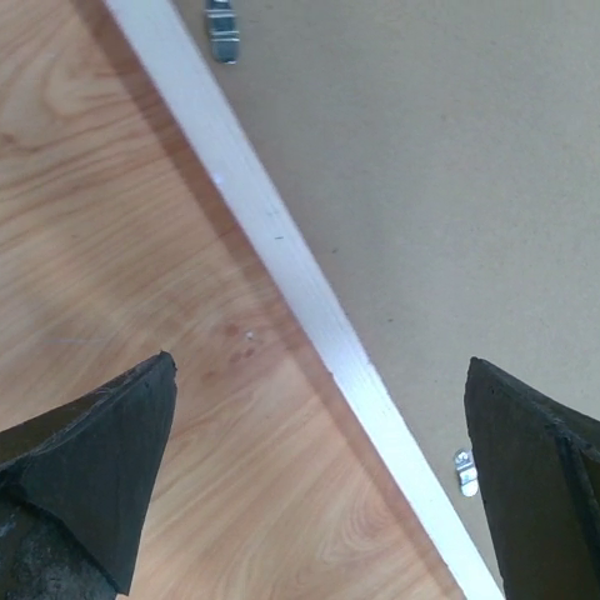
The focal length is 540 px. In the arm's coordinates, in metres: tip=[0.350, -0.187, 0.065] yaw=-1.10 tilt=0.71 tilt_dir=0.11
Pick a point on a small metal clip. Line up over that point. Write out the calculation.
Small metal clip: pixel (459, 459)
Where the gripper would land: (275, 317)
Error right in the image ≈ 0.084 m
Error up in the image ≈ -0.072 m
Image right, in the arm's axes = (cos(yaw), sin(yaw)) = (cos(-1.10), sin(-1.10)) = (0.454, -0.891)
Image up, in the arm's axes = (-sin(yaw), cos(yaw)) = (0.891, 0.454)
Move = error right × image right + error up × image up = 0.084 × (0.454, -0.891) + (-0.072) × (0.891, 0.454) = (-0.026, -0.108) m
Goal = tip + move = (0.350, -0.187) + (-0.026, -0.108) = (0.324, -0.295) m
Distance to move = √((-0.026)² + (-0.108)²) = 0.111 m
Already lined up (within 0.02 m)? 0.111 ≥ 0.02, so no
